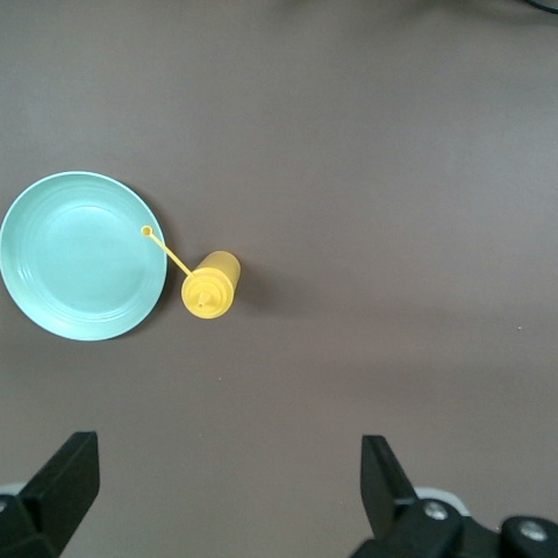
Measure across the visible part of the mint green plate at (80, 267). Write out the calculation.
Physical span ~ 19.8 cm
Edges: (67, 172), (95, 339)
Span in pixels = sqrt((95 - 67)**2 + (339 - 172)**2) = 169 px
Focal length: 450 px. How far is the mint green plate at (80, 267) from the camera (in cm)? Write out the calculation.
Distance = focal length * physical span / span in pixels = 450 * 19.8 / 169 = 52.7 cm
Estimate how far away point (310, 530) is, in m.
0.61
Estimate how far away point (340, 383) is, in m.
0.57
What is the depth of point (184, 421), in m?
0.58
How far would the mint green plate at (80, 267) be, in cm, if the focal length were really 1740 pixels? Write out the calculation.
Distance = focal length * physical span / span in pixels = 1740 * 19.8 / 169 = 203.9 cm
